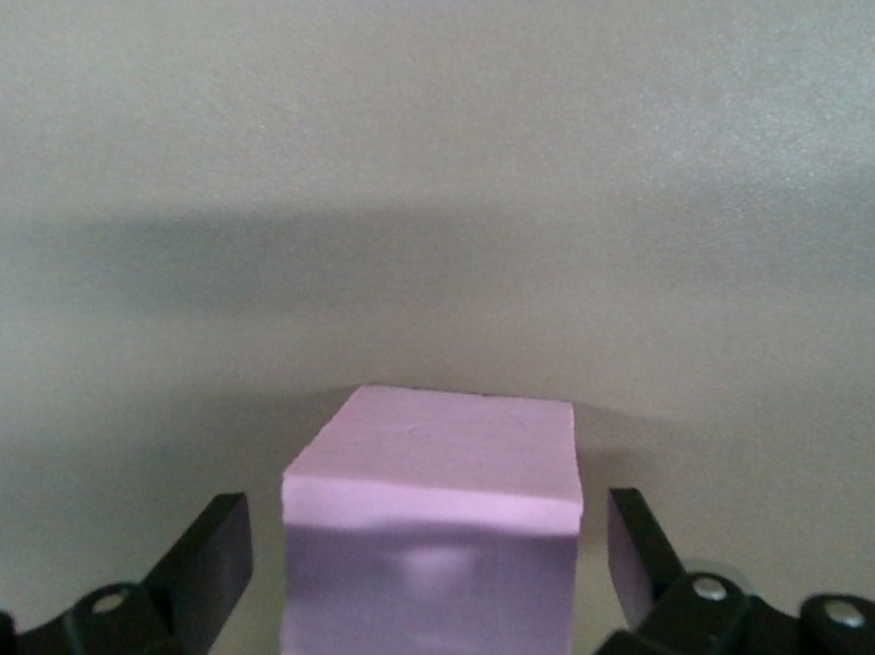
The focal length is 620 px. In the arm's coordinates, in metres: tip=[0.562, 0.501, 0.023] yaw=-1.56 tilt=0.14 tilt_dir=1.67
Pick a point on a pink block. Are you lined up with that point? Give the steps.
Pink block: pixel (433, 503)
Where the gripper would land: (431, 499)
Gap right in the image ~ 0.008 m
Gap up in the image ~ 0.018 m
Image right, in the arm's axes = (cos(yaw), sin(yaw)) = (cos(-1.56), sin(-1.56)) = (0.011, -1.000)
Image up, in the arm's axes = (-sin(yaw), cos(yaw)) = (1.000, 0.011)
Move = gap right * image right + gap up * image up = 0.008 * (0.011, -1.000) + 0.018 * (1.000, 0.011) = (0.018, -0.008) m
Goal = tip + move = (0.562, 0.501) + (0.018, -0.008) = (0.580, 0.493) m
Distance to move = sqrt(0.018**2 + (-0.008)**2) = 0.01970 m
Lined up (within 0.02 m)? 0.01970 < 0.02, so yes
